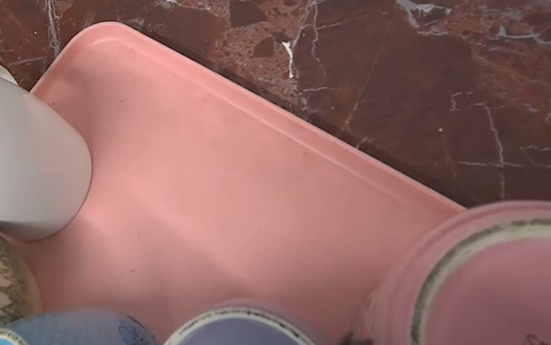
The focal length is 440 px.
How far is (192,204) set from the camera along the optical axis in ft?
0.902

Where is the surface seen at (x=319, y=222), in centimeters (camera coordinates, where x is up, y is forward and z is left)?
(-2.5, 26.8, -2.1)

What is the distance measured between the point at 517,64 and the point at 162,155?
211mm

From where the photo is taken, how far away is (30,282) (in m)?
0.240

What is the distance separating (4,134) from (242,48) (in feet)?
0.559

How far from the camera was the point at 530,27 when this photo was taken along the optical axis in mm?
299

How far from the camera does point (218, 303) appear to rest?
0.843ft

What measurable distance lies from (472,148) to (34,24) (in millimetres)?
328

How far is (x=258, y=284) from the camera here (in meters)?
0.259

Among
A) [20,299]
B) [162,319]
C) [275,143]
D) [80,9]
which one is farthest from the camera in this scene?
[80,9]

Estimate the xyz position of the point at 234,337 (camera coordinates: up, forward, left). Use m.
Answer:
(-0.054, 0.170, 0.017)

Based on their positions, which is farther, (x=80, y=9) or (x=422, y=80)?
(x=80, y=9)

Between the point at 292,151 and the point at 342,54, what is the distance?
0.071 metres

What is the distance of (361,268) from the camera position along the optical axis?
0.259 meters

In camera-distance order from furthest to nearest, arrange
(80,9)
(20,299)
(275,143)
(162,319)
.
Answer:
(80,9) → (275,143) → (162,319) → (20,299)

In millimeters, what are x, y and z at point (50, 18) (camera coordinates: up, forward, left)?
(121, 335, 190)

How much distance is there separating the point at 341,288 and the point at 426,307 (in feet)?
0.392

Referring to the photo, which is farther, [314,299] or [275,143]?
[275,143]

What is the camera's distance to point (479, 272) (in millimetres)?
143

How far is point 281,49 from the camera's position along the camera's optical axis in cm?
30.7

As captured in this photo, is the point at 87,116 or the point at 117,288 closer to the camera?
the point at 117,288

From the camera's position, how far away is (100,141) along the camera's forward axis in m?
0.292

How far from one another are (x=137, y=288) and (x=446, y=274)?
177 mm
